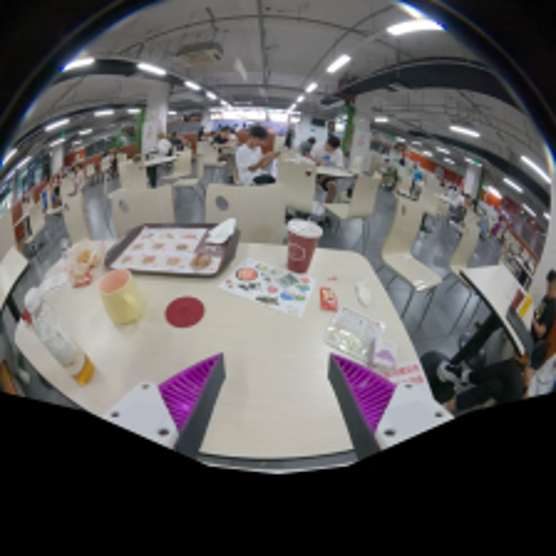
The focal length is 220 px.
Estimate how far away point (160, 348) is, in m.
0.356
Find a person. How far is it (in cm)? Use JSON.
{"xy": [249, 160], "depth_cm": 225.4}
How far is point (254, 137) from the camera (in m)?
2.098
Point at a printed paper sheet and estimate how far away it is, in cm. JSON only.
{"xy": [269, 284], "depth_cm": 54.8}
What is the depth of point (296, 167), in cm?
172.5
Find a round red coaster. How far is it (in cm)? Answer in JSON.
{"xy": [184, 313], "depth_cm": 43.4}
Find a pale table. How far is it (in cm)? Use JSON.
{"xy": [261, 361], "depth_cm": 37.3}
